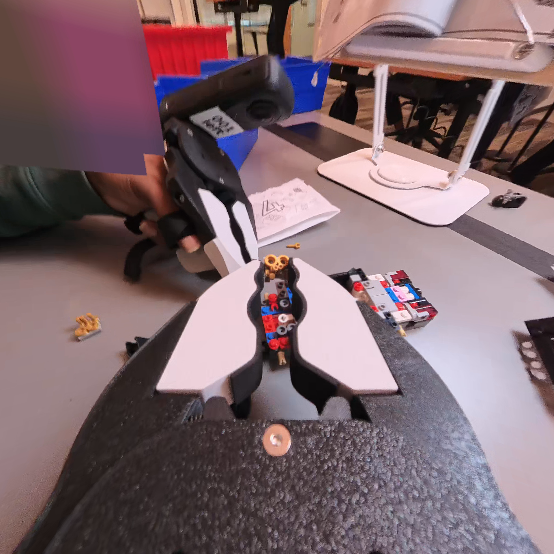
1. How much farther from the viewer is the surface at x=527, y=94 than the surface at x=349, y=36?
118.3 cm.
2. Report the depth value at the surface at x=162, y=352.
7.3 cm.
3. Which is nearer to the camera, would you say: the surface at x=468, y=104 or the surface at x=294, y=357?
The surface at x=294, y=357.
